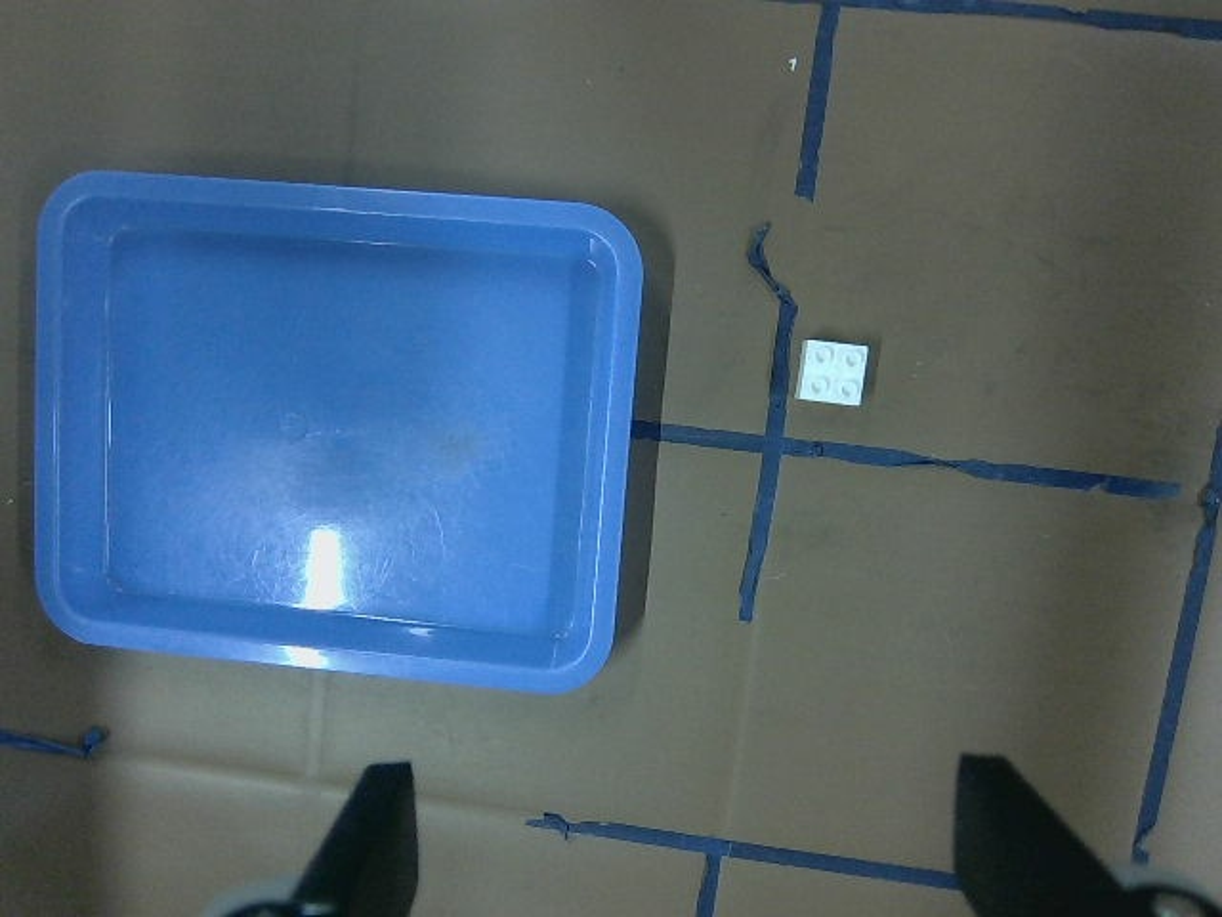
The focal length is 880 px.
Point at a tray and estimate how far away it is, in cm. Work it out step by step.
Location: (344, 419)
Edge pixels: (34, 411), (628, 452)
Apparent size = √((628 − 34)² + (452 − 411)²) = 595 px
Physical size ≈ 33.5 cm
Distance = focal length × physical size / apparent size = 880 × 33.5 / 595 = 49.5 cm
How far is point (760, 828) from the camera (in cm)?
51.7
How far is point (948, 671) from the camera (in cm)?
49.8
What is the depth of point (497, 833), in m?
0.53
